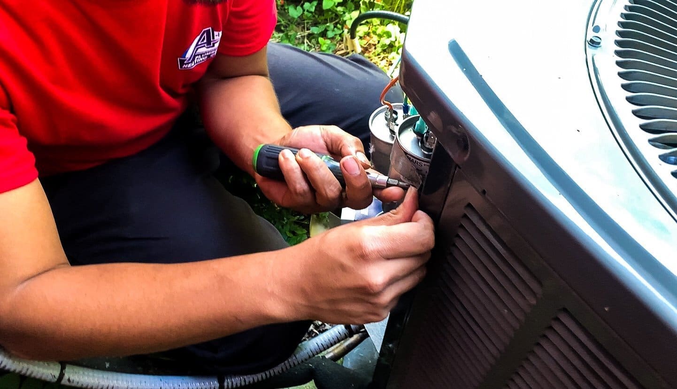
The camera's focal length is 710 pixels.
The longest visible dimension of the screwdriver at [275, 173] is 7.7 inches.
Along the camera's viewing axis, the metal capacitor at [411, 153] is 30.4 inches out.
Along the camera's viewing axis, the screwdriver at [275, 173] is 34.9 inches out.
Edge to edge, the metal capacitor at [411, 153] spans 1.7 inches.
